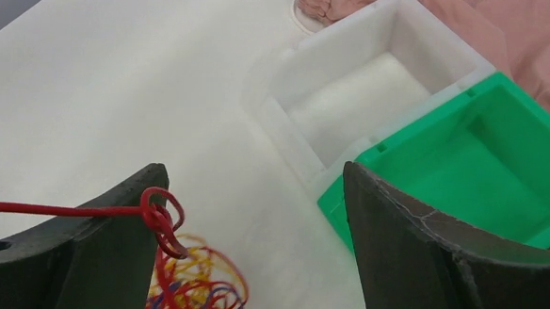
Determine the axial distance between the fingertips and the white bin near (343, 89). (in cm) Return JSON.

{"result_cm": 22}

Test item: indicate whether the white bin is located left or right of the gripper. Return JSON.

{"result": "right"}

